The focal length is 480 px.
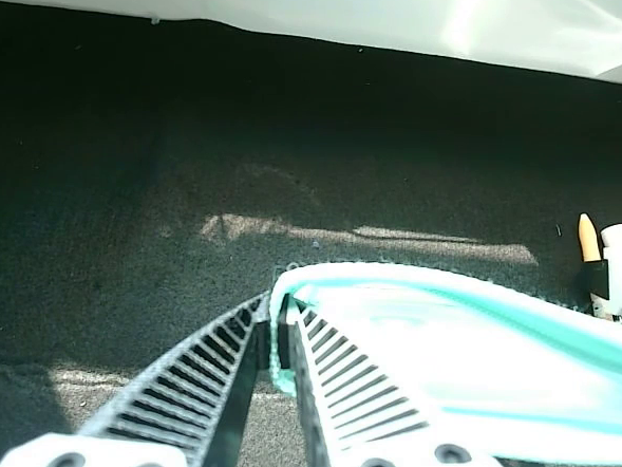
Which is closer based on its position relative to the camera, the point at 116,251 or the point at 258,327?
the point at 258,327

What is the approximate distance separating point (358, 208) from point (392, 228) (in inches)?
0.94

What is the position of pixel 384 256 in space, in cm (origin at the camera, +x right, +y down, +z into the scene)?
(4.4, 1.4, 28.3)

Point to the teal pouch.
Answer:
(457,353)

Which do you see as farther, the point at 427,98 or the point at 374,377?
the point at 427,98

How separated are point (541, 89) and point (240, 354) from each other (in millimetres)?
291

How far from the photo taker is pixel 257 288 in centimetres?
27.6

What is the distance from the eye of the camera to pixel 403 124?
0.310 m

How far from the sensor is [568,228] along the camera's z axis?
28.9 cm

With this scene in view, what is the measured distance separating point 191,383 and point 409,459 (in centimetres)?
4.8

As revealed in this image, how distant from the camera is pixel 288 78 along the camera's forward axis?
0.320 metres

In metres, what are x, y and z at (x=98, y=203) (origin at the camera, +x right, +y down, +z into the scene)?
(-0.129, -0.018, 0.293)

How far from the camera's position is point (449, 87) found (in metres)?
0.317

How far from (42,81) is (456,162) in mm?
274

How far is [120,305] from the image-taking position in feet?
0.899

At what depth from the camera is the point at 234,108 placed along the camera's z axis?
31.5 cm

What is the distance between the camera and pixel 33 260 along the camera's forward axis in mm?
282

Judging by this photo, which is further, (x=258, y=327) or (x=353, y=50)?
(x=353, y=50)
